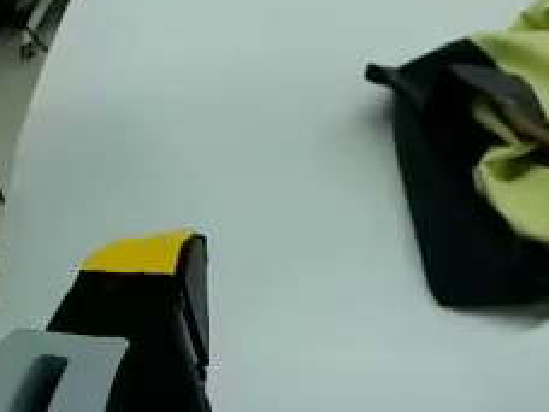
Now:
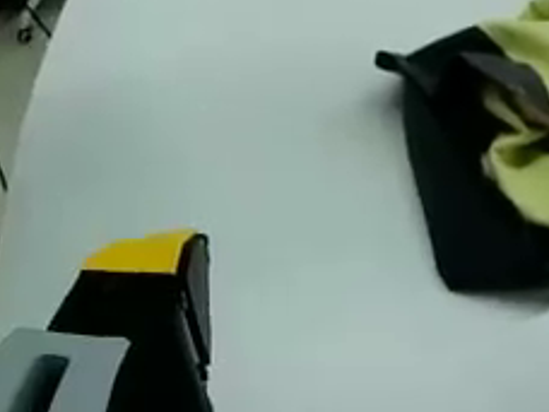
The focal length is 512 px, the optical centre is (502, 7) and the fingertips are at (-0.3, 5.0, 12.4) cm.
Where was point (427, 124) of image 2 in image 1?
[417, 137]
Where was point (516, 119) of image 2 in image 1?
[507, 131]
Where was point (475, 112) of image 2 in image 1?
[466, 124]
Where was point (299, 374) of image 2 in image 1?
[292, 385]
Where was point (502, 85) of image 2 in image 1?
[491, 97]
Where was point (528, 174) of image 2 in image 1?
[519, 187]
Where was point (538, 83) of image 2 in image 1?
[529, 94]
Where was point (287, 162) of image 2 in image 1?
[279, 175]
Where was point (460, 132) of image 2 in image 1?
[450, 146]
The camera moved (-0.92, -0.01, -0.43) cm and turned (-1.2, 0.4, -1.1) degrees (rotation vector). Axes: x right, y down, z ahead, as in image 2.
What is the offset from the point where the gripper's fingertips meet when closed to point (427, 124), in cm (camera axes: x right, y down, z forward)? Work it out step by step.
Same point in image 1: (417, 137)
Lens distortion: small
With the camera's turn undone = (417, 137) rotated by (1.2, -0.4, 1.1) degrees = (411, 124)
Parallax in x = 411 - 427 = -16 px
Pixels from centre = 411 - 502 = -91 px
Depth = (focal length × move right - pixels from centre × move ahead) / parallax = (512 × (-0.92) - (-91) × (-0.43)) / (-16) = (-471.04 - 39.13) / (-16) = -510.17 / (-16) = 31.9 cm
Right of the camera ≈ -4.8 cm
Down from the camera ≈ 7.5 cm
From the fingertips = (right, down, depth) - fingertips = (-4.8, 7.5, 31.9) - (-0.3, 5.0, 12.4) = (-4.5, 2.5, 19.5) cm
Between the fingers? no
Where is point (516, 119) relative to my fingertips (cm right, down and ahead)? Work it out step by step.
Same point in image 1: (507, 131)
Lens distortion: small
With the camera's turn undone = (507, 131) rotated by (1.2, -0.4, 1.1) degrees = (501, 120)
Parallax in x = 501 - 516 = -15 px
Pixels from centre = 501 - 502 = -1 px
Depth = (focal length × move right - pixels from centre × move ahead) / parallax = (512 × (-0.92) - (-1) × (-0.43)) / (-15) = (-471.04 - 0.43) / (-15) = -471.47 / (-15) = 31.4 cm
Right of the camera = (x - centre x) × depth / focal length = (516 - 502) × 31.4 / 512 = 0.9 cm
Down from the camera = (y - centre y) × depth / focal length = (119 - 7) × 31.4 / 512 = 6.9 cm
From the fingertips = (right, down, depth) - fingertips = (0.9, 6.9, 31.4) - (-0.3, 5.0, 12.4) = (1.2, 1.9, 19.0) cm
Between the fingers? no
